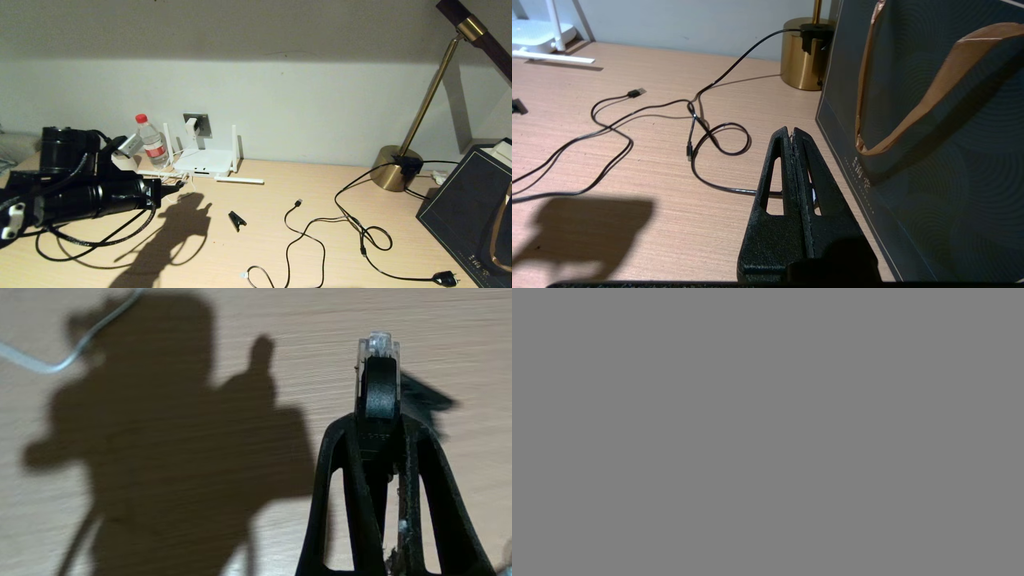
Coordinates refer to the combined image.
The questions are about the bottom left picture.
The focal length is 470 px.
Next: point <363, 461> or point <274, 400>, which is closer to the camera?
Point <363, 461>
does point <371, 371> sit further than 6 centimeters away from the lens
Yes
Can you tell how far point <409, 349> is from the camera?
33.9 centimeters
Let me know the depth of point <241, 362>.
32.2 centimeters
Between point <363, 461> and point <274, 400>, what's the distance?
20.1 centimeters
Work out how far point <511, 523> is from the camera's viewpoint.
31.7 centimeters
